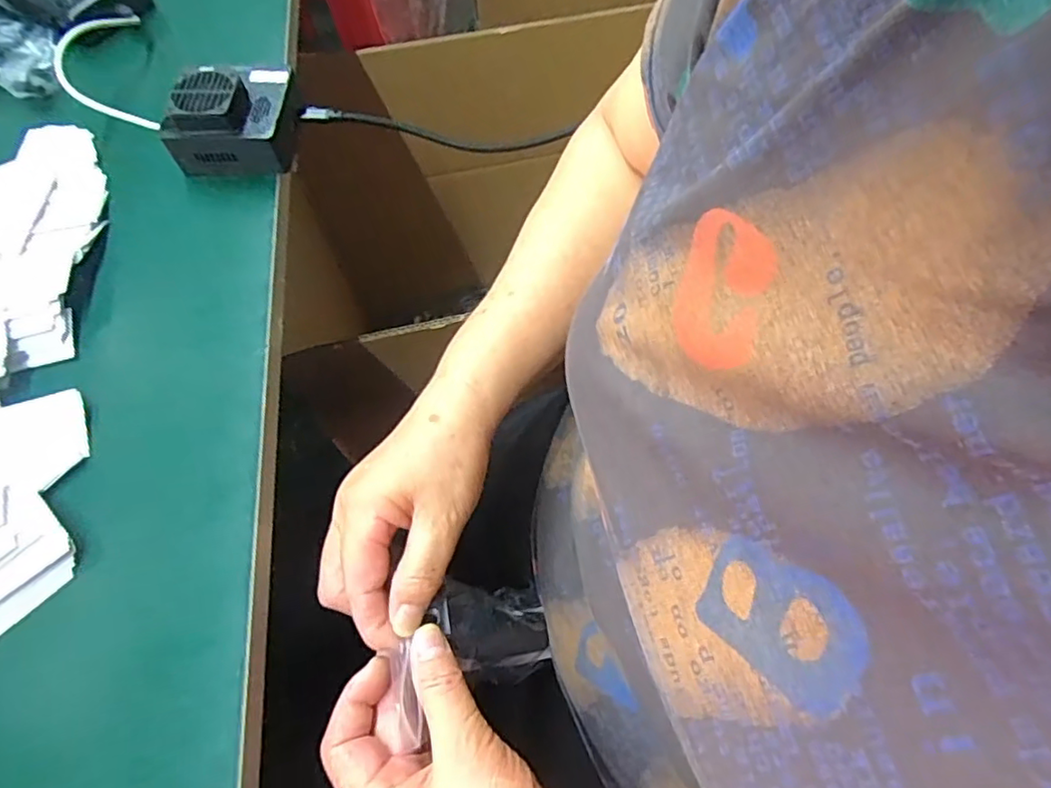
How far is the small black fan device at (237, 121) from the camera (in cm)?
39.5
